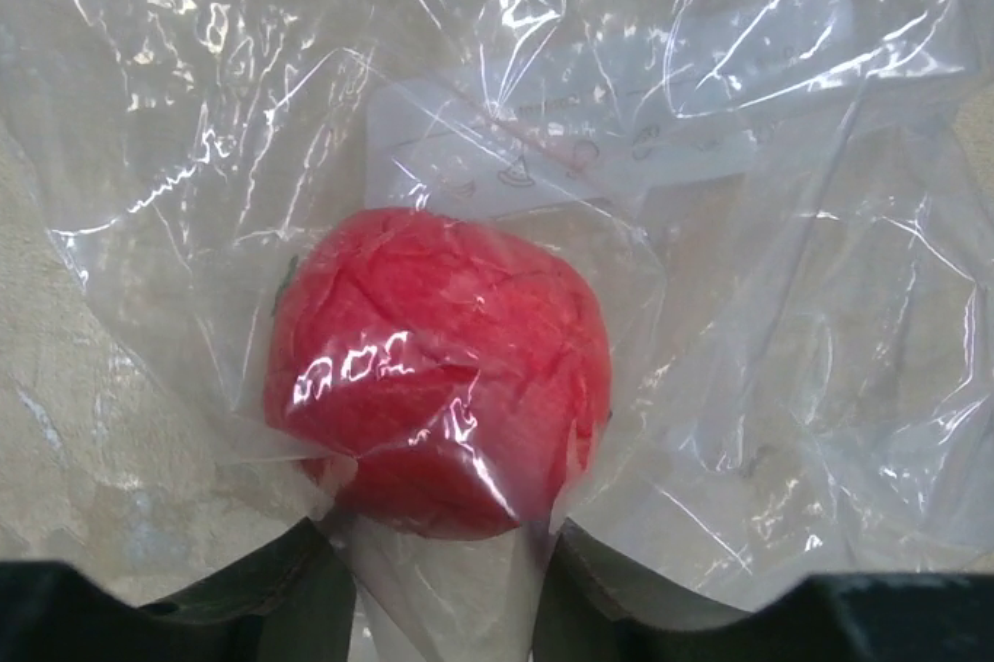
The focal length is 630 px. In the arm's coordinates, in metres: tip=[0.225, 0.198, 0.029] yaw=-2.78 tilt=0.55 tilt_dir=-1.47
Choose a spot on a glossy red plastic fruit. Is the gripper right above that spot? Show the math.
Glossy red plastic fruit: pixel (440, 371)
Going straight down, the gripper lands at: (426, 461)
Offset right in the picture ≈ -0.006 m, after correcting for the viewing angle (in raw pixels, the point is right of the landing spot)
Offset up in the picture ≈ 0.040 m
Picture right, in the arm's axes = (cos(yaw), sin(yaw)) = (cos(-2.78), sin(-2.78)) = (-0.935, -0.354)
Picture up, in the arm's axes = (-sin(yaw), cos(yaw)) = (0.354, -0.935)
Move = offset right × picture right + offset up × picture up = -0.006 × (-0.935, -0.354) + 0.040 × (0.354, -0.935) = (0.020, -0.035) m
Goal = tip + move = (0.225, 0.198) + (0.020, -0.035) = (0.245, 0.163) m
Length of the move = √(0.020² + (-0.035)²) = 0.040 m
Lined up (within 0.02 m)? 0.040 ≥ 0.02, so no
